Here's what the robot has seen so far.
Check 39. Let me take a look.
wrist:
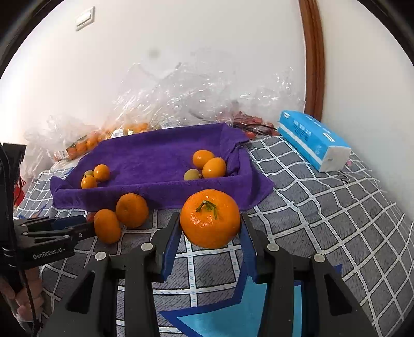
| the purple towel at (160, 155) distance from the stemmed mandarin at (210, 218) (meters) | 0.247 |
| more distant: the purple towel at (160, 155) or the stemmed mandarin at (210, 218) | purple towel |
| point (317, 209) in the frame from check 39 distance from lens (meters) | 0.166 |
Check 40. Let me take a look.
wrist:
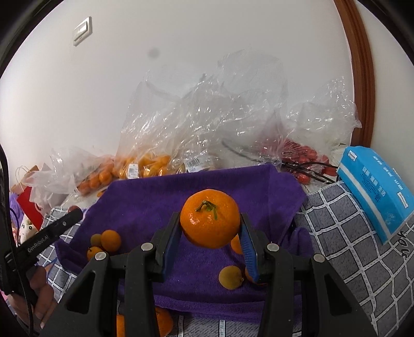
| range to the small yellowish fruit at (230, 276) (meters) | 0.132 |
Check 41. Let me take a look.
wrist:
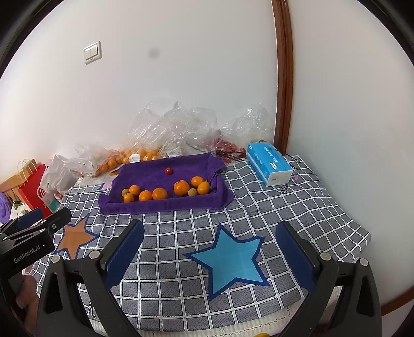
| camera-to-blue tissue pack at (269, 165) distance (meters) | 0.431 |
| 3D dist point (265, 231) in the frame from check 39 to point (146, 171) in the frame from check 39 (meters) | 0.218 |
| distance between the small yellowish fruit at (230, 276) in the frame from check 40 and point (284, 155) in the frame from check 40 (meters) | 0.231 |
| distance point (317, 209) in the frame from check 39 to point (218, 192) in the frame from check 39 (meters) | 0.142 |
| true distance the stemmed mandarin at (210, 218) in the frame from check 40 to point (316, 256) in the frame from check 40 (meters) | 0.069 |
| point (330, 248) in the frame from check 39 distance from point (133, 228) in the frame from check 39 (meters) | 0.229 |
